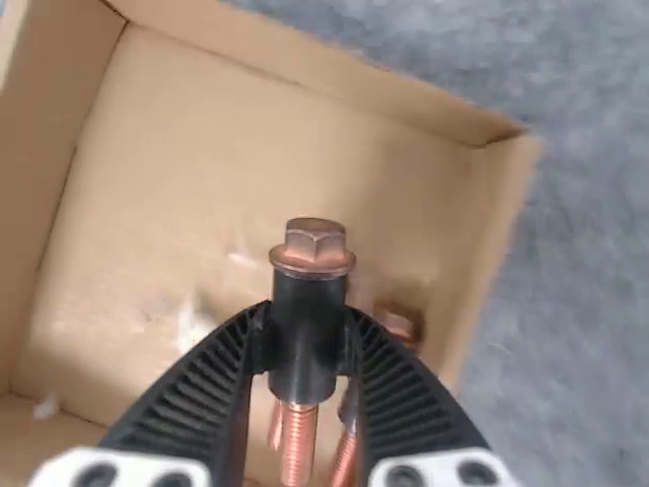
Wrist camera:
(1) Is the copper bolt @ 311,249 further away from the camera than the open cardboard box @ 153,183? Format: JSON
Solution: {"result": false}
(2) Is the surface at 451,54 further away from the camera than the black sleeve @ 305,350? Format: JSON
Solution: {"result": true}
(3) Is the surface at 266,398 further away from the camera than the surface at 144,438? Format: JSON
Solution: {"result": true}
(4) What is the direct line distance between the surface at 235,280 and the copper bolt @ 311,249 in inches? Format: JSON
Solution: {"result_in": 3.1}
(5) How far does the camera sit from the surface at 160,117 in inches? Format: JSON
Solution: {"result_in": 7.3}
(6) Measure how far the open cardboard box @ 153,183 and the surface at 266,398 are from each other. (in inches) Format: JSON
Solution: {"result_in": 3.9}
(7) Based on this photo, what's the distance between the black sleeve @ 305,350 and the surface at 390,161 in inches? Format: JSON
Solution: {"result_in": 3.6}
